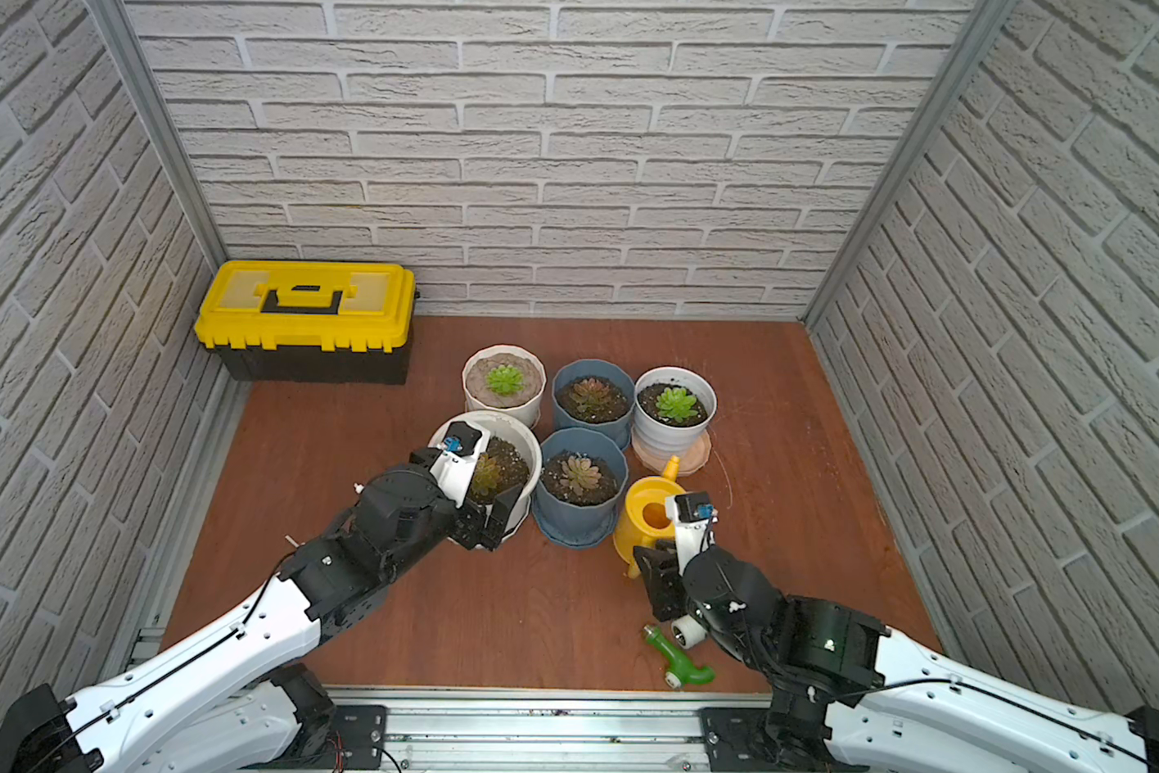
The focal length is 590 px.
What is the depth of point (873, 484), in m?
1.057
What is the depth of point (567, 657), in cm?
82.4
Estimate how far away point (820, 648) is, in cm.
53.5
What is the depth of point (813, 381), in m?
1.134
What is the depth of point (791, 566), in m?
0.900
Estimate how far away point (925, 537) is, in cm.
93.8
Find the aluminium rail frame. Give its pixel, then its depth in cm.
(606, 761), 74.8 cm
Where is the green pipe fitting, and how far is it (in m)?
(680, 671), 0.794 m
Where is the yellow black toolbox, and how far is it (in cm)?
(350, 323), 102.2 cm
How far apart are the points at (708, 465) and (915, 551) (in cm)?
35.2
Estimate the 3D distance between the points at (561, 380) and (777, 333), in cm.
52.8
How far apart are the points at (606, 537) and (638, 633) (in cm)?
14.3
